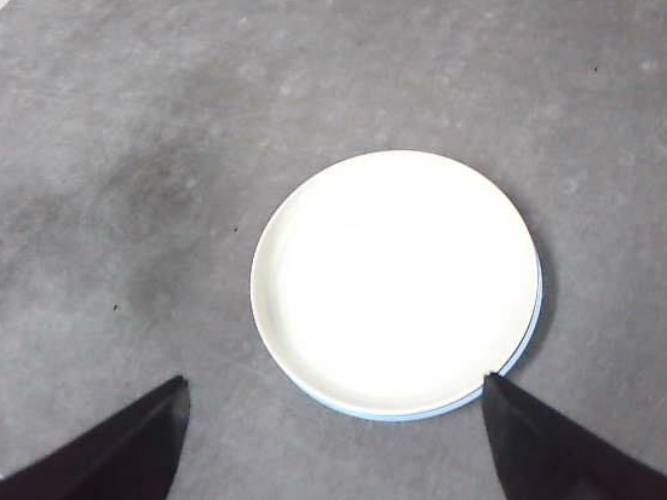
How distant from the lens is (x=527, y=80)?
0.485 meters

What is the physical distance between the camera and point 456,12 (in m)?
0.552

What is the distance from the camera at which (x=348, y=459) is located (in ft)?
1.179

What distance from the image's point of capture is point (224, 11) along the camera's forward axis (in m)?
0.650

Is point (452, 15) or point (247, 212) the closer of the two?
point (247, 212)

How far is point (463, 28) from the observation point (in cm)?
53.9

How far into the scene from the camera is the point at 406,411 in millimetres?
342

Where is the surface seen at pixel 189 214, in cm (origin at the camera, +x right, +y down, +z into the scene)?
(-13.1, -3.2, 49.9)

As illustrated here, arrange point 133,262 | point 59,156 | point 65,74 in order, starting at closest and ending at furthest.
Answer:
1. point 133,262
2. point 59,156
3. point 65,74

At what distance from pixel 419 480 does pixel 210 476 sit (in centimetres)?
14.4

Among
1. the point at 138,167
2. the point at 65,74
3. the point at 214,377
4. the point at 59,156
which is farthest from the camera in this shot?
the point at 65,74

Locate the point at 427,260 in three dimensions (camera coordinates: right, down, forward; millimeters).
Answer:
(72, 8, 413)

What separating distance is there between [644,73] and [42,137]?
0.600 metres

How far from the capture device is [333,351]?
0.393 meters

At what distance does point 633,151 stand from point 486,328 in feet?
0.616

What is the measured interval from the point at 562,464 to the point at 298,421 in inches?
12.33

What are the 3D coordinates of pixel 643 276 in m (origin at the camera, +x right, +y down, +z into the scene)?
(0.211, 0.018, 0.373)

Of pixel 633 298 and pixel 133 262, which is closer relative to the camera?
pixel 633 298

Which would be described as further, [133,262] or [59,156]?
[59,156]

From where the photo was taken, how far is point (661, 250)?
0.379 meters

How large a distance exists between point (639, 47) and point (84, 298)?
1.732 ft

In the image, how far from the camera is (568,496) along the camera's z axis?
8.5cm

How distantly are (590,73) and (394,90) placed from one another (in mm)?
169
